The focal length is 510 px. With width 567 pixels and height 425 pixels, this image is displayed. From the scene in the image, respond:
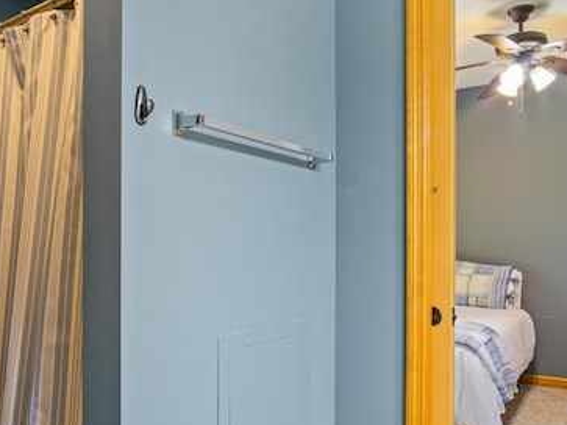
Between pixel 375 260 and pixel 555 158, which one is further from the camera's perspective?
pixel 555 158

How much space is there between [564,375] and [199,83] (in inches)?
167

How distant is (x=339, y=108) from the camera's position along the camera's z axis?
5.97 ft

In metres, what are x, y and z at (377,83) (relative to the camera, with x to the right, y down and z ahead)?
(0.31, -0.43, 1.76)

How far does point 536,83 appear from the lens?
11.0 feet

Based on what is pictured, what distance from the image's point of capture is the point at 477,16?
339 cm

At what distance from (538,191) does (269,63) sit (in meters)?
3.68

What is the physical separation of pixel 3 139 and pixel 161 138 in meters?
0.70

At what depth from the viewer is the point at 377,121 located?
1.74 m

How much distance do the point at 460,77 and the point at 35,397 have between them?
4.28m

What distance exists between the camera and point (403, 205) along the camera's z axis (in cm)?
166

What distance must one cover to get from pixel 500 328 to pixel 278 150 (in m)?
2.55

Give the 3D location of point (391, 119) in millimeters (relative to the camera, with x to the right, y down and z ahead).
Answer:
(351, -299, 1710)

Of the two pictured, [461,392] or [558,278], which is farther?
[558,278]

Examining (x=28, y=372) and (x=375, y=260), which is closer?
(x=28, y=372)

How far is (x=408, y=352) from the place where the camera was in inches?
62.8

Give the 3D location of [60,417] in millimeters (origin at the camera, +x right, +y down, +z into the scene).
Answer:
(-561, 516, 1220)

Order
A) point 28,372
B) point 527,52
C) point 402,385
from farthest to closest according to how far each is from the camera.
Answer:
point 527,52 > point 402,385 > point 28,372

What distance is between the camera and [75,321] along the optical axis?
1.22 metres

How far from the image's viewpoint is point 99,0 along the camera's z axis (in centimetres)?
112

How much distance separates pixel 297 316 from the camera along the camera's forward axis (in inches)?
61.8

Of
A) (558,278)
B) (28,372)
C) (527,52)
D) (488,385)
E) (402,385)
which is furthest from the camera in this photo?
(558,278)

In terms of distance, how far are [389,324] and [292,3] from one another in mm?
1062
